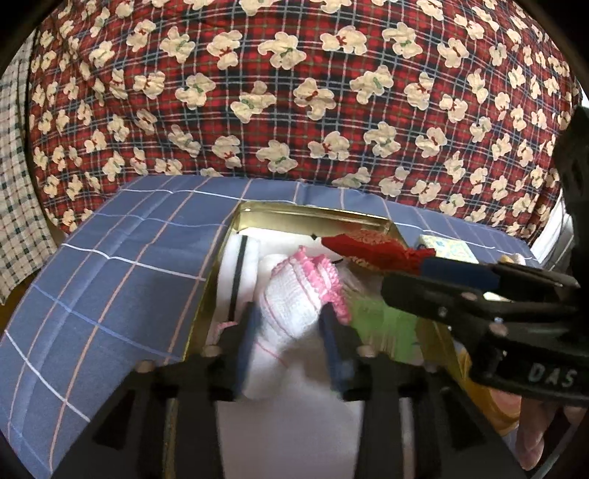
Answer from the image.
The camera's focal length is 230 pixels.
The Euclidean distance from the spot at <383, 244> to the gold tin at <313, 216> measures 105 millimeters.
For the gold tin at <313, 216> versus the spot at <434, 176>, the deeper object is the spot at <434, 176>.
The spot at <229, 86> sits 290 millimeters from the camera.
